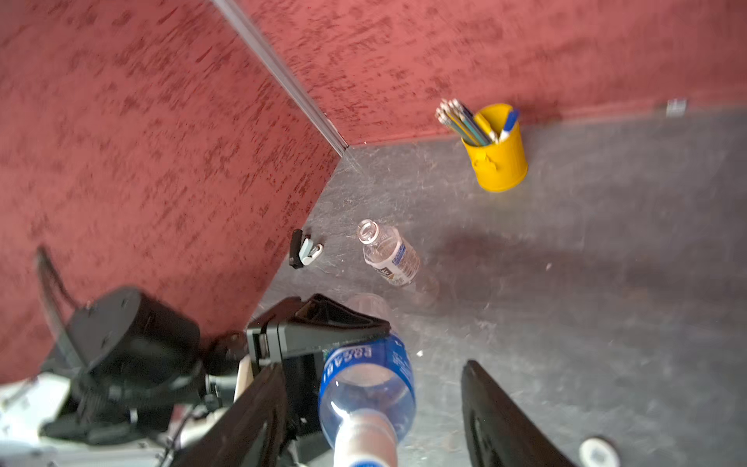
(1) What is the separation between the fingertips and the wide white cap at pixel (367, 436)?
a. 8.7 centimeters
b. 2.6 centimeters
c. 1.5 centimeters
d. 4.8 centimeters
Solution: d
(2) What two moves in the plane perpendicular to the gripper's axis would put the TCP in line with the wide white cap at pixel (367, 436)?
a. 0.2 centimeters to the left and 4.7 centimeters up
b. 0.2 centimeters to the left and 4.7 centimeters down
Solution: b
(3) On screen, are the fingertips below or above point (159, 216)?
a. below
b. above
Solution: a
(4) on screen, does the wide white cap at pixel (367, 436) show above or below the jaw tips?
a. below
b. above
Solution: a
